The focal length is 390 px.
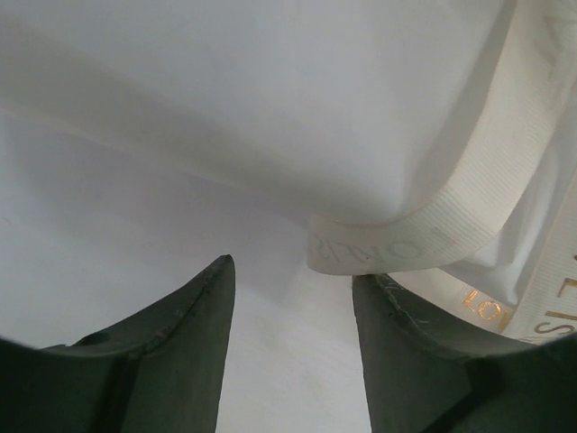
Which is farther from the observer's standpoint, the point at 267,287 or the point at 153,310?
the point at 267,287

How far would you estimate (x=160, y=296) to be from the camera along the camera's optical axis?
0.706ft

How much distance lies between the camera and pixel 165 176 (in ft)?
0.650

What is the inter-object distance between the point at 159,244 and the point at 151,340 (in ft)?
0.468

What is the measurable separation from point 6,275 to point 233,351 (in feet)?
0.474

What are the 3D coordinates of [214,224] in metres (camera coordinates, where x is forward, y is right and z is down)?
(0.199, -0.038, 0.004)

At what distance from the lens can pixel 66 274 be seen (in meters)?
0.224

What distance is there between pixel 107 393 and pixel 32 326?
0.232 meters

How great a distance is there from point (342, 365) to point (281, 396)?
0.040 metres

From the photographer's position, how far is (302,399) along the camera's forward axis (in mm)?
213

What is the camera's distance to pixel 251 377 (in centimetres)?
21.6

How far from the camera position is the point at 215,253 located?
203 mm

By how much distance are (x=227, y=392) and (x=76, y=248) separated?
118mm

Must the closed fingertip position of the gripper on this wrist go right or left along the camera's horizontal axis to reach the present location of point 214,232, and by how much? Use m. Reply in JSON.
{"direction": "left", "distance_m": 0.040}

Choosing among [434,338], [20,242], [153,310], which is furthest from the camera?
[20,242]

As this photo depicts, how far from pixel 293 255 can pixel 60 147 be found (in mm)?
135

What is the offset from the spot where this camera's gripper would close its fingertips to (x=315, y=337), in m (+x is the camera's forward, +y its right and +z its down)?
(0.054, 0.012, 0.045)

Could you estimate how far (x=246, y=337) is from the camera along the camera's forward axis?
8.31 inches

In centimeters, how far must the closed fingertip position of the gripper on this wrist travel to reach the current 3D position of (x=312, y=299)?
5.6

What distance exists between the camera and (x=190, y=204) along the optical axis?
19.9 centimetres

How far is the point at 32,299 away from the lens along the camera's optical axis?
0.232m

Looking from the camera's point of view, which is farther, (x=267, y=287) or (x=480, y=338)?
(x=267, y=287)

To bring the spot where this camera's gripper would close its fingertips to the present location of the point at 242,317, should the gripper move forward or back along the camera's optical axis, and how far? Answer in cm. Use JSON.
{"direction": "forward", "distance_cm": 5.9}

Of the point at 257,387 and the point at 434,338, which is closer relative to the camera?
the point at 434,338

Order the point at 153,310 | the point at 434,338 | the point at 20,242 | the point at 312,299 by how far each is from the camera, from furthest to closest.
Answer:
1. the point at 20,242
2. the point at 312,299
3. the point at 153,310
4. the point at 434,338

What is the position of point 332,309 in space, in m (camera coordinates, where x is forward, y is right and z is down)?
(0.198, 0.022, 0.048)

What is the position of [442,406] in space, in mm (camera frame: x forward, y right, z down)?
(57, 23, 29)
